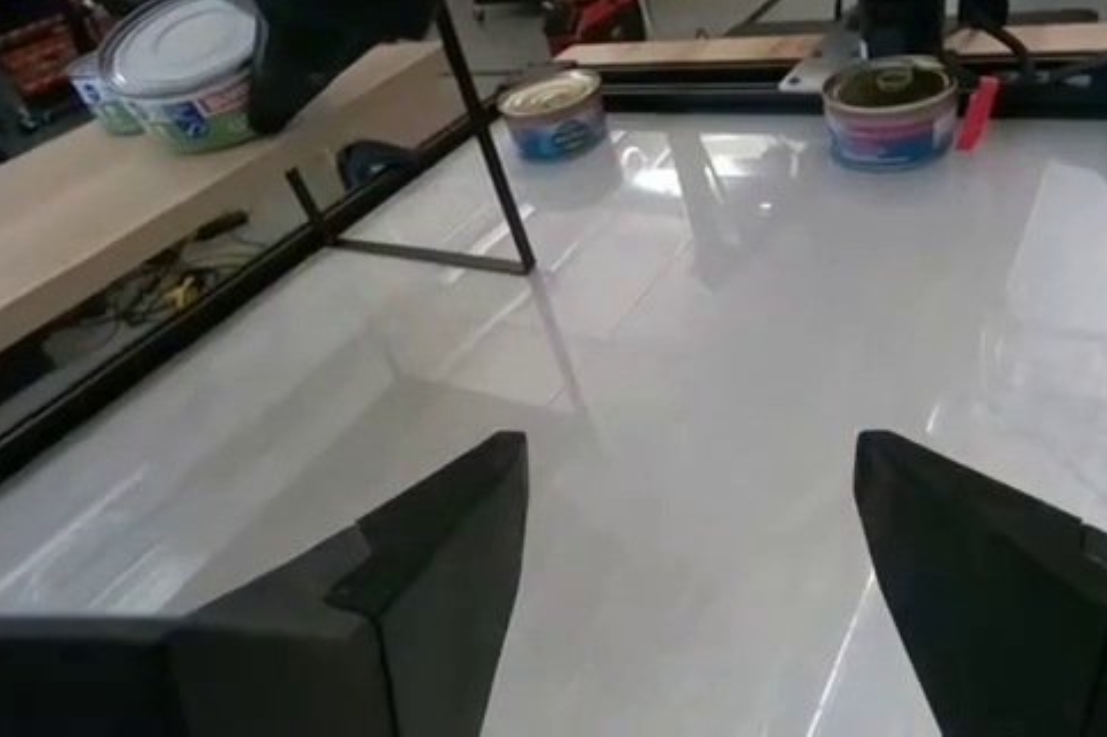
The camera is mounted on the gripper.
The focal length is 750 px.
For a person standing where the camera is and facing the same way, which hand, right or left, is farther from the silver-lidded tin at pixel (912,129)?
Left.
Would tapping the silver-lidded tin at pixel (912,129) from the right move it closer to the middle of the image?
Yes.
